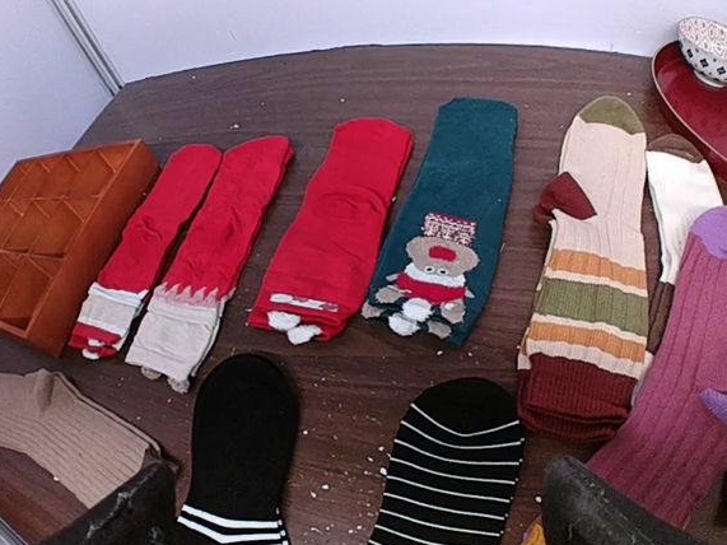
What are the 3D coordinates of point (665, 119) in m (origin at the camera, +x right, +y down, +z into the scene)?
(0.332, -0.165, 0.373)

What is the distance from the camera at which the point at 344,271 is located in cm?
34.0

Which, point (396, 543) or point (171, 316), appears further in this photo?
point (171, 316)

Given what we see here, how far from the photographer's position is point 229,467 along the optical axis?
275 mm

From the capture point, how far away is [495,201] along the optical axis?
0.342 metres

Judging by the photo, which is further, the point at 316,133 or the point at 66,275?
the point at 316,133

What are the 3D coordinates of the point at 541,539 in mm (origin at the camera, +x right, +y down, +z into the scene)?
(105, 158, 207)

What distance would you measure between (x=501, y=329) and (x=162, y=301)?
0.286 metres

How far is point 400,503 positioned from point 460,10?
561 mm

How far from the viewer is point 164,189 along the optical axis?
45.6cm

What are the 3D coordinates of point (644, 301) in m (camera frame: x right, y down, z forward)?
(0.206, 0.022, 0.271)

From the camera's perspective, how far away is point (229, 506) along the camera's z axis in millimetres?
260

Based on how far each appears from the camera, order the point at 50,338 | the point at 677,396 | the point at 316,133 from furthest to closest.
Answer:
the point at 316,133, the point at 50,338, the point at 677,396

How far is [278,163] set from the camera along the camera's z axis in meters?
0.428

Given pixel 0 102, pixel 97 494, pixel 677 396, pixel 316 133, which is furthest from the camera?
pixel 0 102

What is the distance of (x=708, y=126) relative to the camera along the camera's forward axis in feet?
1.162

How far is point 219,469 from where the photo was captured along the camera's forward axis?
0.905ft

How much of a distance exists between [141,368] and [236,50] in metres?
0.536

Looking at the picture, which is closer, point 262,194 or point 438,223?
point 438,223

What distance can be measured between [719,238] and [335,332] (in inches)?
12.32

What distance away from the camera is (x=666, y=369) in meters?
0.235

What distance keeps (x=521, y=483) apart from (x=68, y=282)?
0.446 m

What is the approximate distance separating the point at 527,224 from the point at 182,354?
30.5cm
